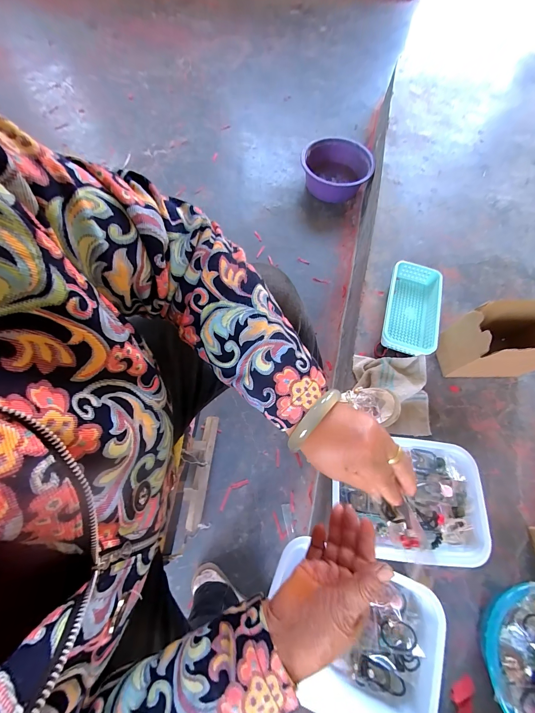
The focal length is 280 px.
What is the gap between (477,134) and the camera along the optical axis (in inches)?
41.83

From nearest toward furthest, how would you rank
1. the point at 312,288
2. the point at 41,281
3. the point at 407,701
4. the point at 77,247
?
the point at 41,281 → the point at 77,247 → the point at 407,701 → the point at 312,288

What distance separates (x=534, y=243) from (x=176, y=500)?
1.25m

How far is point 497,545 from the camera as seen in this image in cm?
58.6

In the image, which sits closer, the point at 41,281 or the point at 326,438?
the point at 41,281

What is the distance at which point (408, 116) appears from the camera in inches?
42.39

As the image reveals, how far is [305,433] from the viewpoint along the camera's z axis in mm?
260

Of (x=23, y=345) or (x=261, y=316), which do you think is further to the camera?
(x=261, y=316)

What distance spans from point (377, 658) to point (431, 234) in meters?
1.05

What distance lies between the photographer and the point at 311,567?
30.2cm

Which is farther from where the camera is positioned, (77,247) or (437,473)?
(437,473)

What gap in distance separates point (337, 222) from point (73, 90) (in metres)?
1.82

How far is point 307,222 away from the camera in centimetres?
112.2

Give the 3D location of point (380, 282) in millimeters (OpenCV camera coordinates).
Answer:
(338, -221, 830)

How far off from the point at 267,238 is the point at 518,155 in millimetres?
962

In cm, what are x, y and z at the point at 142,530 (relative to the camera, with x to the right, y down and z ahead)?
(-10.5, 14.6, 23.2)

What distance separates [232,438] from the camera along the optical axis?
82.0cm

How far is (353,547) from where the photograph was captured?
0.30 metres

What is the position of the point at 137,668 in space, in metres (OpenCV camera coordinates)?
(-0.116, 0.279, 0.247)

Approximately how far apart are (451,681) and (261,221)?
135.1 cm

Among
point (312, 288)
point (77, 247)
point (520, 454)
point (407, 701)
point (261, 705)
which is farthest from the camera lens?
point (312, 288)

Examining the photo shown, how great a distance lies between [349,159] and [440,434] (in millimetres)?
1103

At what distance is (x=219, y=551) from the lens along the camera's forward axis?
0.71 metres
